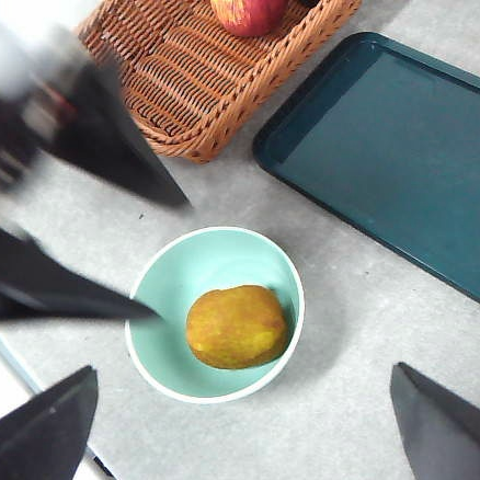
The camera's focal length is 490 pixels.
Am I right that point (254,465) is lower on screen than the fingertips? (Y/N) Y
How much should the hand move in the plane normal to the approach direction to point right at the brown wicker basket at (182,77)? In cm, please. left 5.9 cm, up 6.5 cm
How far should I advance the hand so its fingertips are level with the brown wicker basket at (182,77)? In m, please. 0.401 m
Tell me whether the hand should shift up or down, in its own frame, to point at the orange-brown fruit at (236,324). down
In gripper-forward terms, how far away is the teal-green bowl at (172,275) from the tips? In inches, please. 9.0 in
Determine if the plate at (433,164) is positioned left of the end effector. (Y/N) N
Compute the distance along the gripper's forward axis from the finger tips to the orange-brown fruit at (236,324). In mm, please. 179 mm
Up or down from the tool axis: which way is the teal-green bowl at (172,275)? down
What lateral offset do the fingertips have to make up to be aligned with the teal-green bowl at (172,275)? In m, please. left 0.053 m
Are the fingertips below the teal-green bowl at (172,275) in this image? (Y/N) Y
